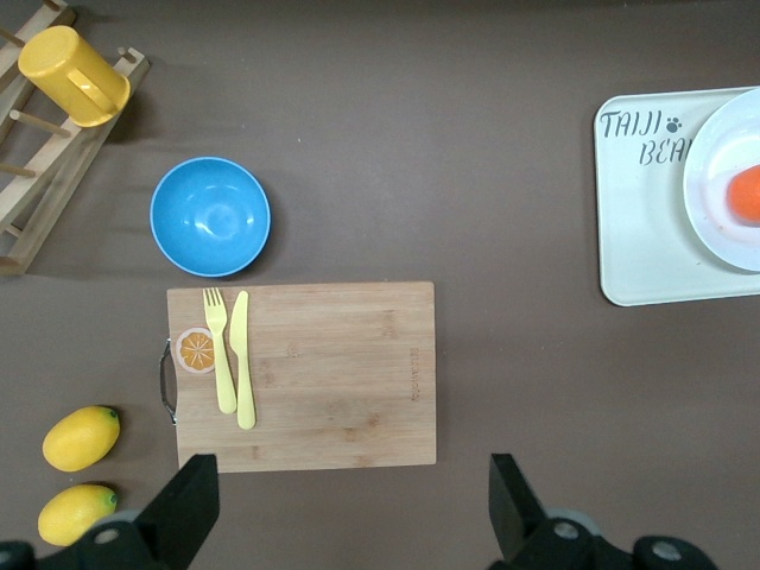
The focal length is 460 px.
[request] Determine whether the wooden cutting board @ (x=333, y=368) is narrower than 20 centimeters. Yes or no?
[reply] no
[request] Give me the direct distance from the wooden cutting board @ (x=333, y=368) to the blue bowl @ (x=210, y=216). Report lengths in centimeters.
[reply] 23.9 centimeters
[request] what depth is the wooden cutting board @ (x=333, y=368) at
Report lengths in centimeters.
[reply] 57.6 centimeters
